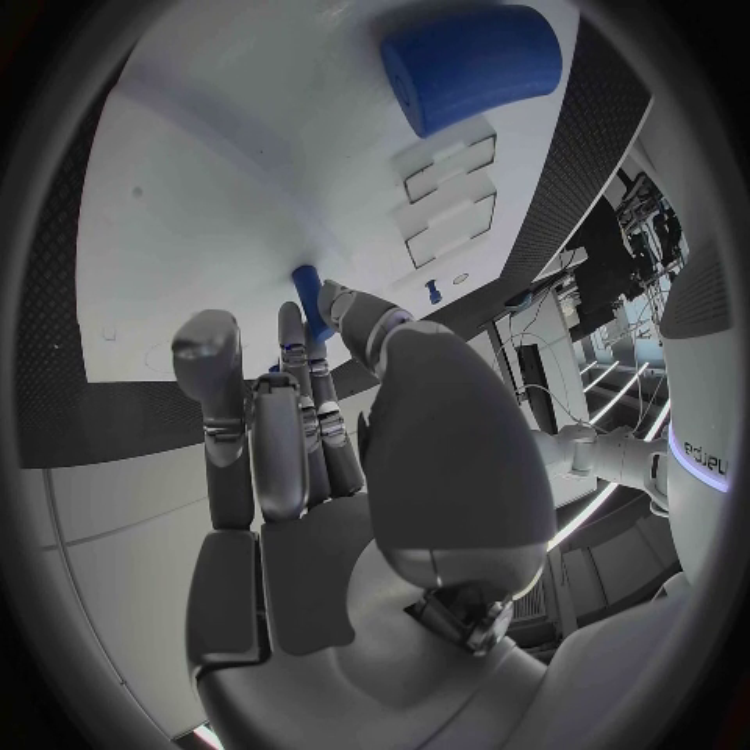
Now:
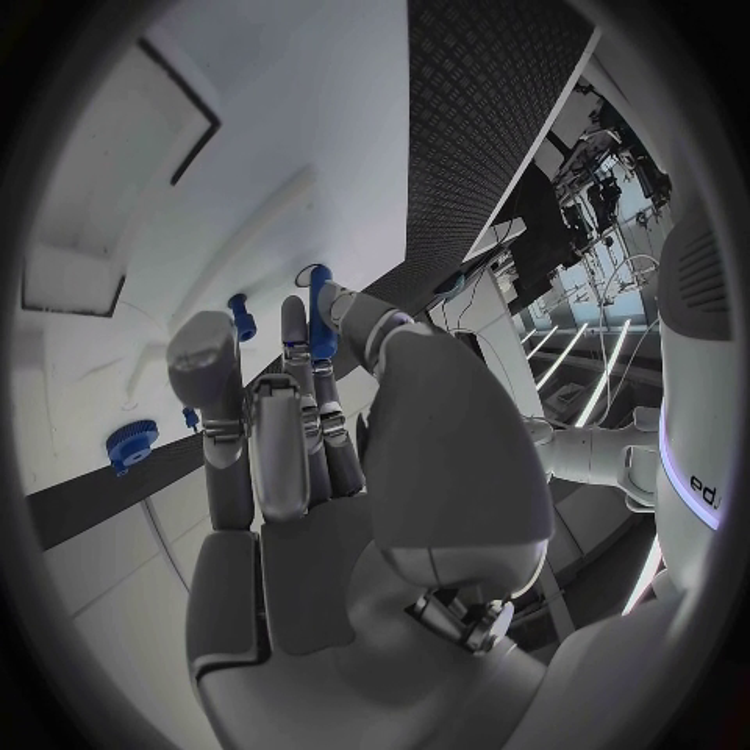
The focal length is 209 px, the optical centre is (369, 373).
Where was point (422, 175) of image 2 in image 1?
[521, 232]
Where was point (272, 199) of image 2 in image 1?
[467, 239]
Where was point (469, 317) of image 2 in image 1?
[532, 333]
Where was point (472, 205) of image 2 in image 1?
[544, 245]
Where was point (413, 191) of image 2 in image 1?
[514, 239]
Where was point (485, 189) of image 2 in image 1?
[553, 236]
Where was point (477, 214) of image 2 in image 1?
[547, 250]
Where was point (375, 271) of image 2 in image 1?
[481, 280]
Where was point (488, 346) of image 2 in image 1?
[547, 365]
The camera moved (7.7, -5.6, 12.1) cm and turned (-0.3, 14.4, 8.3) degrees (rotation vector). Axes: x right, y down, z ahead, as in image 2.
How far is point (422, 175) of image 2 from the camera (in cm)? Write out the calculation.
In image 1: (521, 232)
Lens distortion: too large to triangulate
Depth ≈ 12.1 cm
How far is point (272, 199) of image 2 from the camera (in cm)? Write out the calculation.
In image 1: (467, 239)
Lens distortion: too large to triangulate
Depth ≈ 7.5 cm
